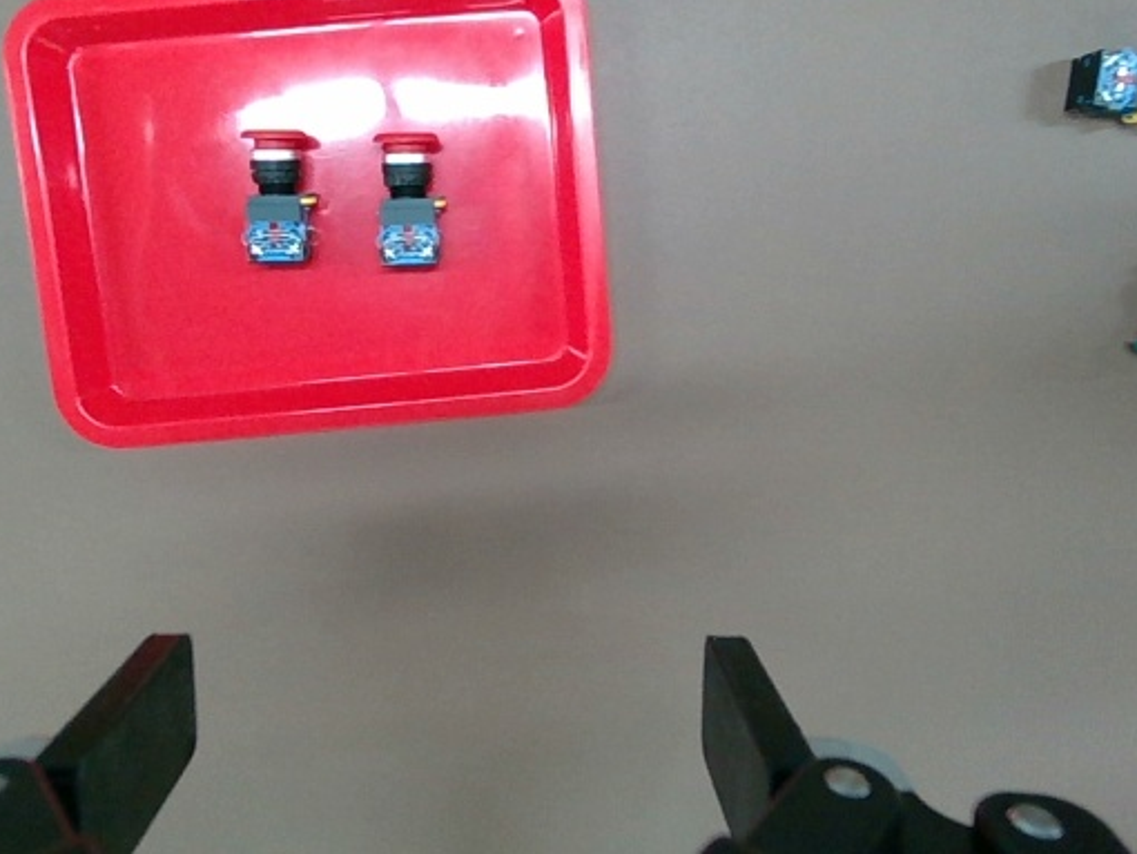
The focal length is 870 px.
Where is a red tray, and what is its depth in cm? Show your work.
Position in the image: (179, 342)
Opposite edges: (30, 225), (596, 176)
Size in the image = √((596 - 30)² + (225 - 176)²) = 568 px
Real size ≈ 33.0 cm
Distance = focal length · real size / size in the image = 870 · 33.0 / 568 = 50.5 cm
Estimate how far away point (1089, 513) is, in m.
0.567
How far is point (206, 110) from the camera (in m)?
0.519
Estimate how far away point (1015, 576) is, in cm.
57.0
